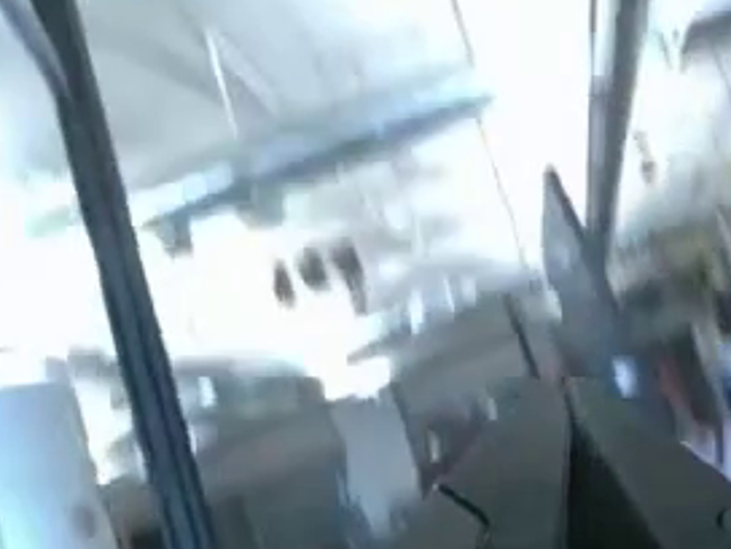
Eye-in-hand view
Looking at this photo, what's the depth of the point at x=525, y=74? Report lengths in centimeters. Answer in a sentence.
The point at x=525, y=74 sits 371.2 cm from the camera.

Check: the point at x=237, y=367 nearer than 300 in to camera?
Yes.

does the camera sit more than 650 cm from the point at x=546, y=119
No.

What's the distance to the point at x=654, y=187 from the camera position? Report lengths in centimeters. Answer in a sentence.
Along the camera's viewing axis, the point at x=654, y=187 is 421.7 cm out.

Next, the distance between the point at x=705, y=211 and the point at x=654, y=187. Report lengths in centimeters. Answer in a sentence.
A string stretched from the point at x=705, y=211 to the point at x=654, y=187 would measure 34.6 cm.

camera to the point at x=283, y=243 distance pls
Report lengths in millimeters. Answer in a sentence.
Relative to the camera, the point at x=283, y=243 sits at a depth of 4532 mm.

